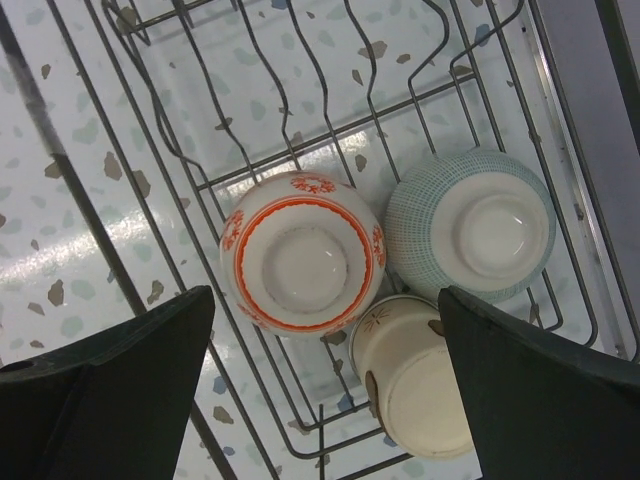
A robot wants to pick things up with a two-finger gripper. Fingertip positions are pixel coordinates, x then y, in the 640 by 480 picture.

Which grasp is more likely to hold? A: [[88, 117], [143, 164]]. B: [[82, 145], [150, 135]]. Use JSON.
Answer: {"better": "B", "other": "slips"}

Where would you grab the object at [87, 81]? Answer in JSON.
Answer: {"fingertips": [[98, 146], [133, 131]]}

